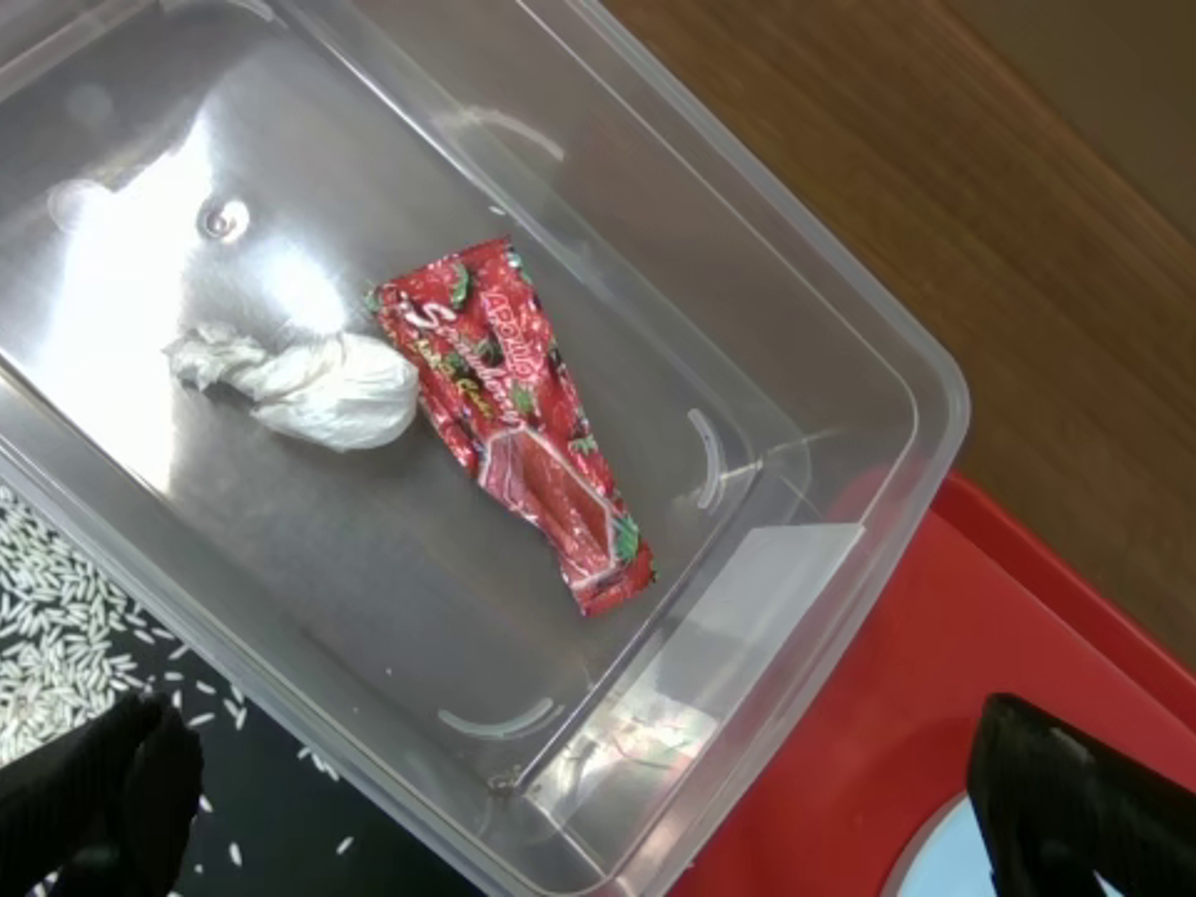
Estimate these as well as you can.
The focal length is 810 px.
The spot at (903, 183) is 0cm above the tabletop.
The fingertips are 19cm off the tabletop.
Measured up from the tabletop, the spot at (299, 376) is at 4cm.
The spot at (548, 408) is 2cm above the tabletop.
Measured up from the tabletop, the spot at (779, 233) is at 10cm.
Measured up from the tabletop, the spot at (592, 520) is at 2cm.
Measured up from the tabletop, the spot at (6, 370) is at 0cm.
